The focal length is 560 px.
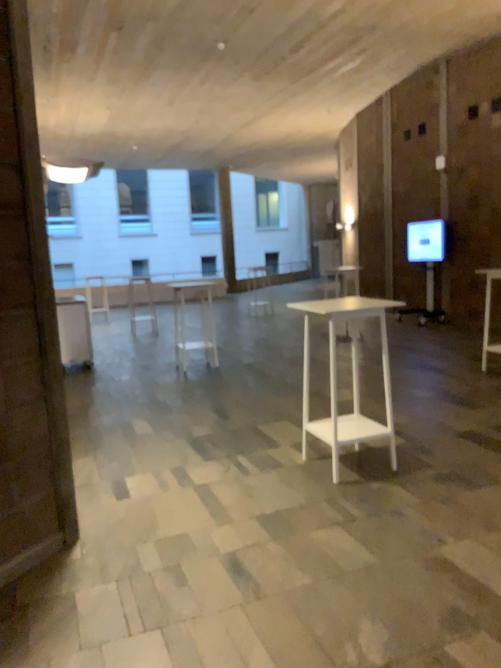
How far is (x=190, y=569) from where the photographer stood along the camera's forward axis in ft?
9.29

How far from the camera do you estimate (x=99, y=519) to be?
343cm

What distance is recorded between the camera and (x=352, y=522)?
10.6ft

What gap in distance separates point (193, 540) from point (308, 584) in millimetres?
755

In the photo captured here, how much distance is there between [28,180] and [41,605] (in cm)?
207

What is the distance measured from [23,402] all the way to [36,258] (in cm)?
75

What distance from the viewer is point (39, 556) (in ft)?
9.75

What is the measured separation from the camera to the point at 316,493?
363 centimetres

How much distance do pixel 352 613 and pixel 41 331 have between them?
2.03 meters

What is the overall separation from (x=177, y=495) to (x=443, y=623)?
6.20 feet

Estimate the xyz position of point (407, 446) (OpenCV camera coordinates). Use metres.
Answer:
(1.21, 0.92, 4.32)

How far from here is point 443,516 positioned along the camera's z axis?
10.5 feet

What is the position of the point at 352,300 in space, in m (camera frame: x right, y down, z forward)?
(0.73, -0.19, 3.99)

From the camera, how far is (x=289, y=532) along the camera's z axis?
10.3 feet

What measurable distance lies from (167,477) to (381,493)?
1.48 metres

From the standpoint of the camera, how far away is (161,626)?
2408mm

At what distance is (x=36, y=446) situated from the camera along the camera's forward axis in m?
3.02

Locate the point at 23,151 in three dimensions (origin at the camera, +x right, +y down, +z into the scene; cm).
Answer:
(-116, -90, 288)
